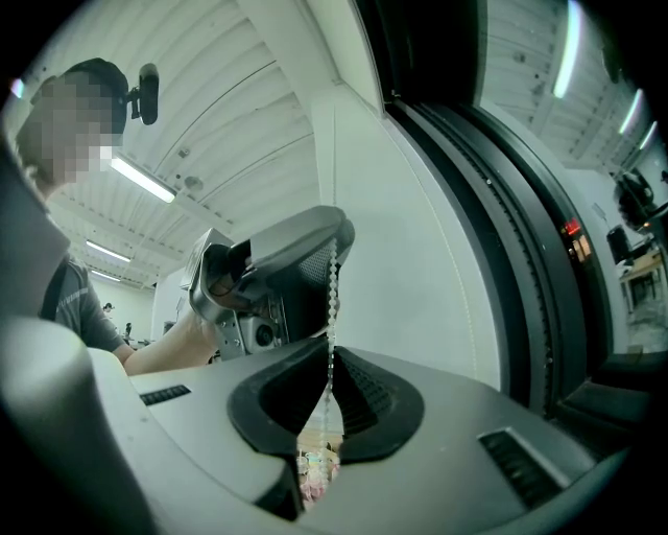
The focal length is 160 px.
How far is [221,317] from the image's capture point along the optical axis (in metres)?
0.13

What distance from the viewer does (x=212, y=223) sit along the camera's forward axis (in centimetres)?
192.1

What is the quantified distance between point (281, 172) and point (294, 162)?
7.89 inches

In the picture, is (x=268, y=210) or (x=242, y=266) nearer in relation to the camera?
(x=242, y=266)

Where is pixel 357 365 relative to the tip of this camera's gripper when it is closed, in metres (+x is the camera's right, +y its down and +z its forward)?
(0.021, 0.000, -0.030)

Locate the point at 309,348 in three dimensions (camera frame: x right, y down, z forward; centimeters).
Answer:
(-1.3, 4.9, 8.9)

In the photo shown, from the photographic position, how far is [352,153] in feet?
1.15

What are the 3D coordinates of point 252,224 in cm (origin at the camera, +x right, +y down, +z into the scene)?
(-112.7, -60.9, 206.7)

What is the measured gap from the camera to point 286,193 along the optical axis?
182.8 centimetres

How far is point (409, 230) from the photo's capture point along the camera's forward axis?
9.50 inches

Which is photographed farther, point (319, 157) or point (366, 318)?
point (319, 157)

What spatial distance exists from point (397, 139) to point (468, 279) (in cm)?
35.7

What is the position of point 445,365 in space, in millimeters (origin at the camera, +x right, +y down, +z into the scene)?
(154, 133, 165)

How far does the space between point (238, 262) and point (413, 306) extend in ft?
0.74

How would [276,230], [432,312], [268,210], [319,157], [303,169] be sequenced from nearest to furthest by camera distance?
1. [276,230]
2. [432,312]
3. [319,157]
4. [303,169]
5. [268,210]

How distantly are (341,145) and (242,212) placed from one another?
212.4cm

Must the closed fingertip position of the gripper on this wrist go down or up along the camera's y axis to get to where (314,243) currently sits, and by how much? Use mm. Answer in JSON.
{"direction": "up", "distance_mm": 72}

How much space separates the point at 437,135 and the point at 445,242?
21.7 centimetres

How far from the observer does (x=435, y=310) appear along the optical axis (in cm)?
19.4

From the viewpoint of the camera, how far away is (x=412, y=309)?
0.21 m

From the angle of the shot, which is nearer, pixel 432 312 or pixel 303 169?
pixel 432 312

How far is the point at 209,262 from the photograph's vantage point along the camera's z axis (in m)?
0.13

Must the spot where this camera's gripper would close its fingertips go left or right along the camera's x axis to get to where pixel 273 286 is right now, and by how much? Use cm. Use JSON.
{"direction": "left", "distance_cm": 4.7}

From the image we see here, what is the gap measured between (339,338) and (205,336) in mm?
181

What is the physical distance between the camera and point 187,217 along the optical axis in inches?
72.85

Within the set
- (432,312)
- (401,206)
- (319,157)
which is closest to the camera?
(432,312)

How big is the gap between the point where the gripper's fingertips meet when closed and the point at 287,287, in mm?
61
